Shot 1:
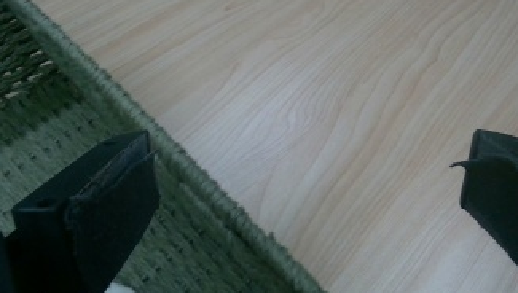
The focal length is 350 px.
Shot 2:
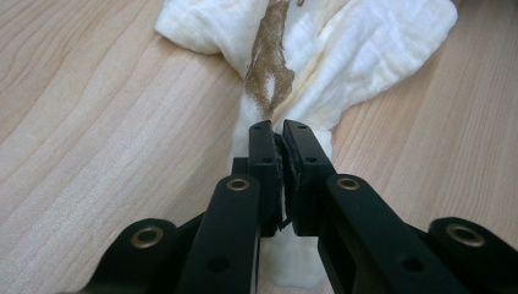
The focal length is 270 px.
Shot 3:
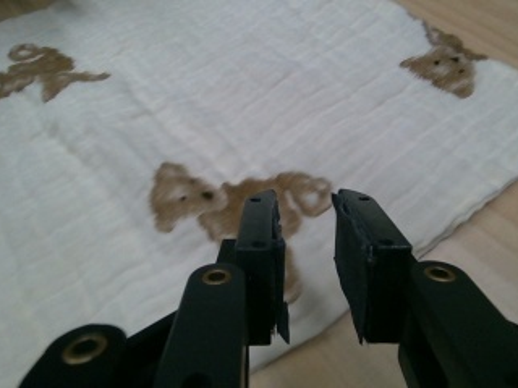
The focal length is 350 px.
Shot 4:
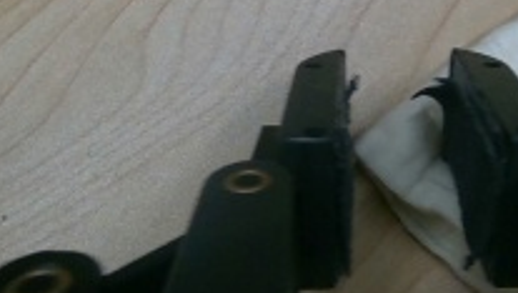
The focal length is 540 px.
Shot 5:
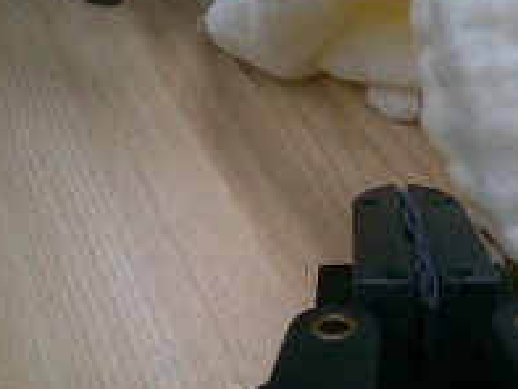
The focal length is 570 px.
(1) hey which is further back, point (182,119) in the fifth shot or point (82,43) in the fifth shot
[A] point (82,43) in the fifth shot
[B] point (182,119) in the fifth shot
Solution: A
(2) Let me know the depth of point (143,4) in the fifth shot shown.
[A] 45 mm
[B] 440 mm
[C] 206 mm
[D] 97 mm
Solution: C
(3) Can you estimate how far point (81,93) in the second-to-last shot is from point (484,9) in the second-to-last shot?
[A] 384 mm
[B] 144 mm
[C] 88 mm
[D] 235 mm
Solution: C
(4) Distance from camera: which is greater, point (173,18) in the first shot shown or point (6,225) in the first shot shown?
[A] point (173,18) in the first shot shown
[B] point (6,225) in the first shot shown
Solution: A
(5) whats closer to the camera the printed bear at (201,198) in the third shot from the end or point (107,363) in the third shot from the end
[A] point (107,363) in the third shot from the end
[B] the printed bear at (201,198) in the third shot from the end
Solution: A
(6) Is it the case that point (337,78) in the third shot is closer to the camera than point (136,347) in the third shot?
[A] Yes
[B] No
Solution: B
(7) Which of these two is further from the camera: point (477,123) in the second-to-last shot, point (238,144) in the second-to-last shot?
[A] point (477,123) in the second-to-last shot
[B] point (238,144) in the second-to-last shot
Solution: B
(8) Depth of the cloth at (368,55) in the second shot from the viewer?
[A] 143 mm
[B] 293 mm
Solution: A
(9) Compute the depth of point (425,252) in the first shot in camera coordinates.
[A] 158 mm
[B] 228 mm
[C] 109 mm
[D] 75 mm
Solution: B
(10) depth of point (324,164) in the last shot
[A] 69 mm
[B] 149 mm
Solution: B
